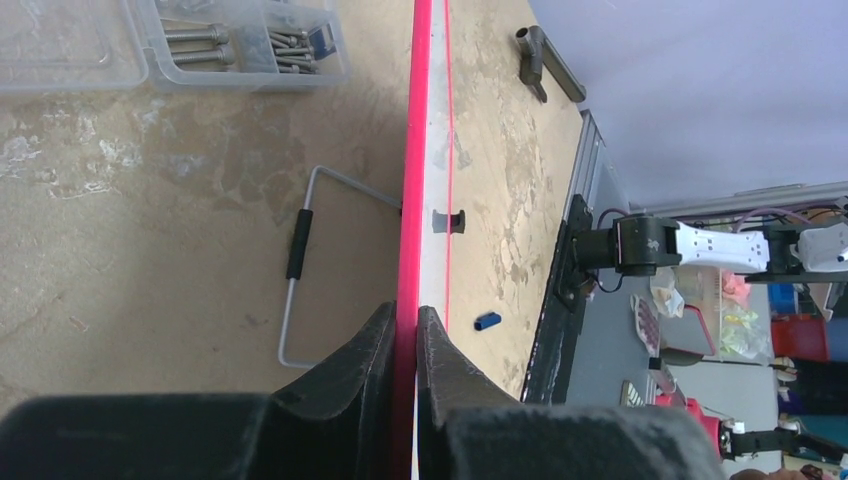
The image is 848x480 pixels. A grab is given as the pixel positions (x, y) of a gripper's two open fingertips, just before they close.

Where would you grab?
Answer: [[76, 48], [122, 128]]

